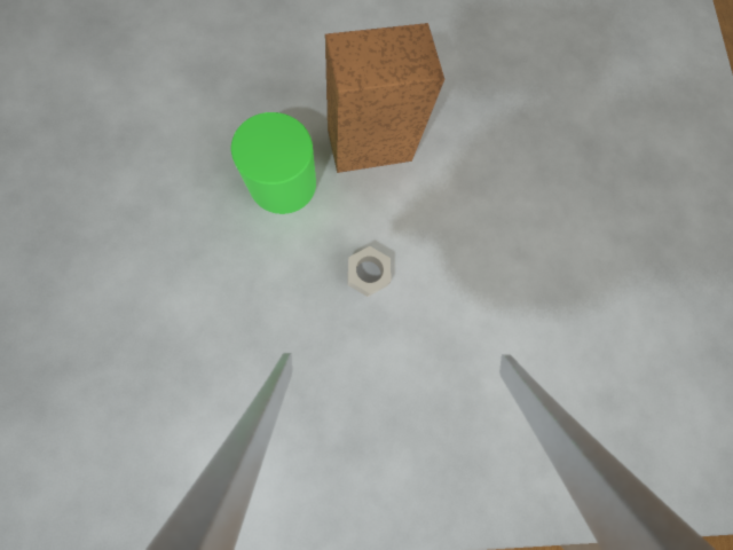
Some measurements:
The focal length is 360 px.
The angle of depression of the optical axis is 77°.
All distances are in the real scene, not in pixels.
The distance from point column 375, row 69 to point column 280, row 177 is 3.5 inches.
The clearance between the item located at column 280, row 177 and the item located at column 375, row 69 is 0.7 inches.
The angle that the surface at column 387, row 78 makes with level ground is 1°.
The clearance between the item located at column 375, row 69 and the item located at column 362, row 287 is 2.9 inches.
